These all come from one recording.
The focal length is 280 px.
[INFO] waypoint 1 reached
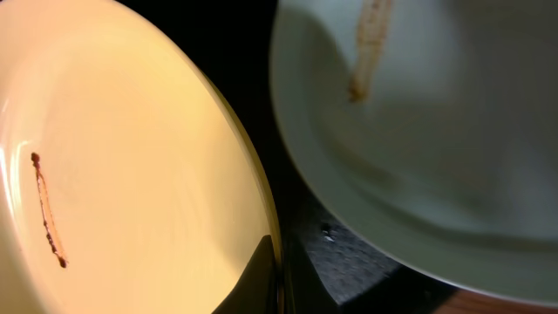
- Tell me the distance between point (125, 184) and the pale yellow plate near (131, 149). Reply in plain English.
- Best guess: 0.7 inches.
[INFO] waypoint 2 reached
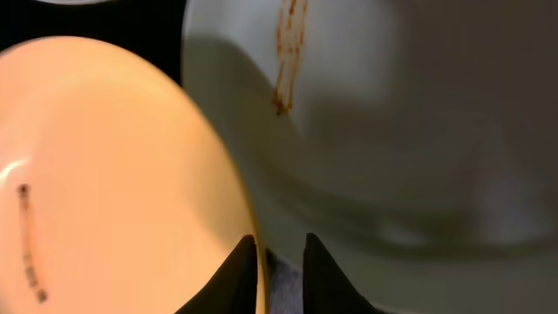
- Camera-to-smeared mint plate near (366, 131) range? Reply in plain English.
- The depth is 4.5 inches.
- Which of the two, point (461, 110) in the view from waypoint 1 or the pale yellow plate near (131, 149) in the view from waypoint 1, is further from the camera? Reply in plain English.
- The pale yellow plate near (131, 149) in the view from waypoint 1 lies farther out.
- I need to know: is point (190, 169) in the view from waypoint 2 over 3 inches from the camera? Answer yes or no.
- yes
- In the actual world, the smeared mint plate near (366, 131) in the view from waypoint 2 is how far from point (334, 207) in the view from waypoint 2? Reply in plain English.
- ~1.3 inches
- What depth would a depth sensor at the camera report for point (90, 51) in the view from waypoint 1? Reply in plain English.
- It's roughly 5.4 inches from the lens.
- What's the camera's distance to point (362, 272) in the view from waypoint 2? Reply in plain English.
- 3.9 inches, roughly.
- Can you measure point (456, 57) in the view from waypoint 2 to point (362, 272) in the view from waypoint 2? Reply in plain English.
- roughly 3.4 inches
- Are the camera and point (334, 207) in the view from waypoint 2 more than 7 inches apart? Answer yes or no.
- no
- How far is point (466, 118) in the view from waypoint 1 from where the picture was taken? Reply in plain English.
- It's roughly 4.6 inches from the lens.
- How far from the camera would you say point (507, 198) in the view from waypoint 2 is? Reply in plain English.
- Point (507, 198) in the view from waypoint 2 sits about 3.8 inches away.
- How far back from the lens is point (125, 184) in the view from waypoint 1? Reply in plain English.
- About 5.7 inches from the camera.
